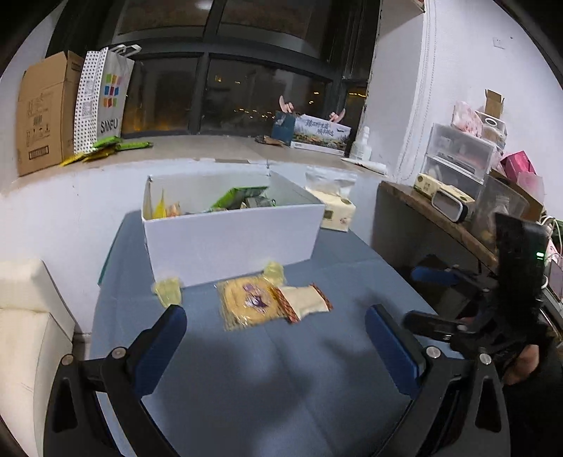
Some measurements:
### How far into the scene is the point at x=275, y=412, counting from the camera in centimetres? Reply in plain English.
Along the camera's viewing axis, the point at x=275, y=412 is 17.6 cm out.

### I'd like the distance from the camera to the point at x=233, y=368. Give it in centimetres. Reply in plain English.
In camera coordinates, the point at x=233, y=368 has a depth of 21.3 cm.

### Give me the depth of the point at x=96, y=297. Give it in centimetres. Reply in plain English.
From the viewpoint of this photo, the point at x=96, y=297 is 53.0 cm away.

